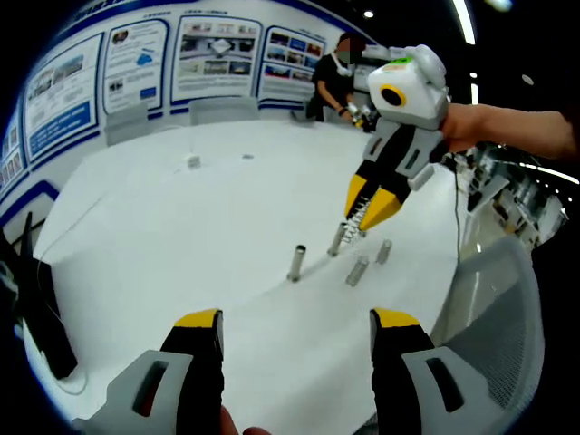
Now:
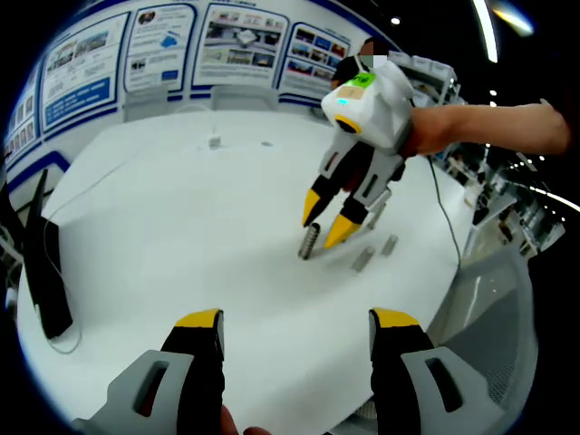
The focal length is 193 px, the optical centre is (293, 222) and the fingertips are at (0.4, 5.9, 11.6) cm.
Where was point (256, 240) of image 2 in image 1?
[246, 265]
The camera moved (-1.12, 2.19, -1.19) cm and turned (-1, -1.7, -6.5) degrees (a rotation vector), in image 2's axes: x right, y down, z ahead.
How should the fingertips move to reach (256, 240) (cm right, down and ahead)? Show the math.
Same point in image 1: (246, 265)
Lens distortion: too large to triangulate
Depth ≈ 26.4 cm
Right of the camera ≈ -5.0 cm
Down from the camera ≈ 2.6 cm
Offset = (right, down, depth) - fingertips = (-5.0, 2.6, 26.4) - (0.4, 5.9, 11.6) = (-5.4, -3.3, 14.8) cm
Between the fingers? no
